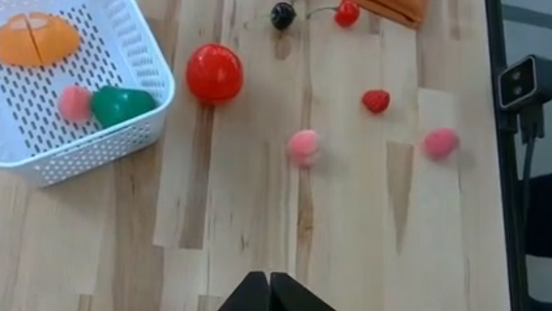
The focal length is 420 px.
If a laser pointer's dot moved from the red ball @ (214,65) to the small pink ball @ (75,98) on a screen displaying this picture, would it travel left or right? left
Splitting the picture with one vertical line so the small pink ball @ (75,98) and the red ball @ (214,65) land on different sides, which side gets the small pink ball @ (75,98): right or left? left
